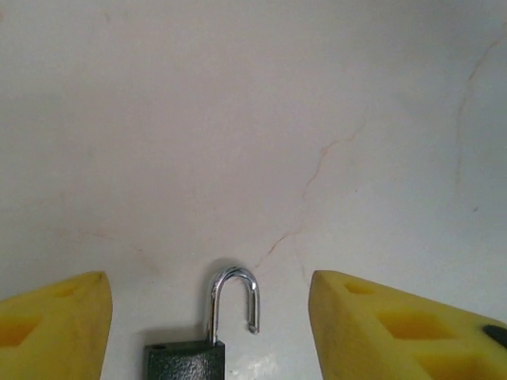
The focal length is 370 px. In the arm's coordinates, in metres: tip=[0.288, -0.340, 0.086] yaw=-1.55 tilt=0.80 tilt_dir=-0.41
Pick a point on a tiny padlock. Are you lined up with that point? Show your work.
Tiny padlock: pixel (185, 362)
Where the gripper would land if lowered vertically: (147, 271)
Gap right in the picture ≈ 0.014 m
Gap up in the picture ≈ -0.034 m
Picture right, in the arm's axes = (cos(yaw), sin(yaw)) = (cos(-1.55), sin(-1.55)) = (0.021, -1.000)
Picture up, in the arm's axes = (-sin(yaw), cos(yaw)) = (1.000, 0.021)
Move = gap right × picture right + gap up × picture up = 0.014 × (0.021, -1.000) + (-0.034) × (1.000, 0.021) = (-0.034, -0.015) m
Target = tip + move = (0.288, -0.340) + (-0.034, -0.015) = (0.254, -0.355) m
Distance to move = √((-0.034)² + (-0.015)²) = 0.037 m
Lined up (within 0.02 m)? 0.037 ≥ 0.02, so no
